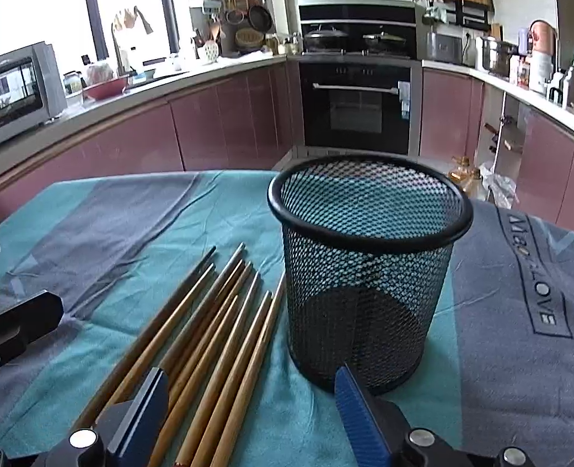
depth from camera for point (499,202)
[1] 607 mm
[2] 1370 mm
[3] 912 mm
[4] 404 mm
[2]

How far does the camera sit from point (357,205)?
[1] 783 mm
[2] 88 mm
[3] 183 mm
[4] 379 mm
[3]

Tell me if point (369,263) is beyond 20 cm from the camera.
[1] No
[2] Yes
[1]

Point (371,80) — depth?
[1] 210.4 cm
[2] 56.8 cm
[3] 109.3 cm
[1]

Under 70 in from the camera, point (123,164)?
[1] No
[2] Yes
[2]

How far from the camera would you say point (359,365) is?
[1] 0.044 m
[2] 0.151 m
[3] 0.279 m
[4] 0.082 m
[2]

